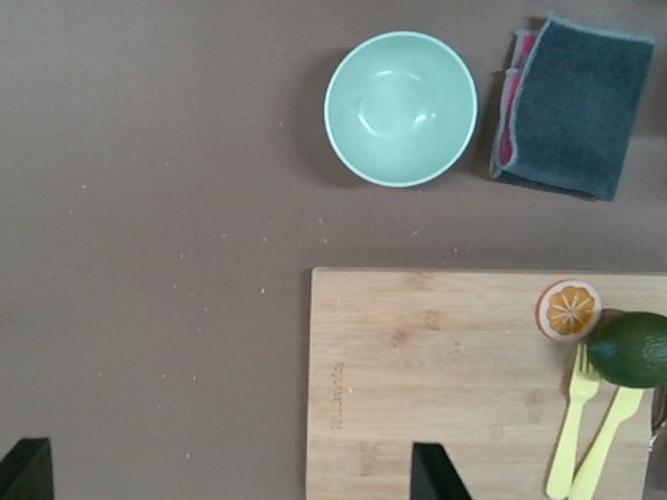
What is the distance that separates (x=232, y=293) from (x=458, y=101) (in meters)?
0.258

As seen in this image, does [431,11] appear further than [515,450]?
No

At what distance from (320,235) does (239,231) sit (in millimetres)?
72

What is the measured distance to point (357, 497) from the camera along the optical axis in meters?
0.603

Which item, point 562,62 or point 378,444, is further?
point 378,444

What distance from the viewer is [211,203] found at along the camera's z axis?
0.538m

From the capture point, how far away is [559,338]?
57.5 cm

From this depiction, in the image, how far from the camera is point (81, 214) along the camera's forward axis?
1.739 feet

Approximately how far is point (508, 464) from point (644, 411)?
5.34 inches

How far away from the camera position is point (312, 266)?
21.97 inches

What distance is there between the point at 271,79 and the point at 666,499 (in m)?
0.564

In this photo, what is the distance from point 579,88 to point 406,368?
0.286 metres

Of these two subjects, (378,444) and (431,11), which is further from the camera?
(378,444)

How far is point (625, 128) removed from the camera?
1.767ft

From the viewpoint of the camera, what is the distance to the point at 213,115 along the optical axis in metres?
0.521

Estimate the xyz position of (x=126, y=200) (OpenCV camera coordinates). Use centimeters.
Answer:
(-18.6, -4.4, 53.1)

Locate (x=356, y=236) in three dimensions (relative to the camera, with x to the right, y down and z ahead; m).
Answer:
(0.019, -0.012, 0.555)

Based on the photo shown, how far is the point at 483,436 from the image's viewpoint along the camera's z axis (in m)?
0.596

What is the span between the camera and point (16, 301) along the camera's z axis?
0.543 meters

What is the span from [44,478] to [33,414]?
49.4cm

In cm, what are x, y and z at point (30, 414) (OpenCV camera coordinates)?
(-29.4, 16.0, 56.8)
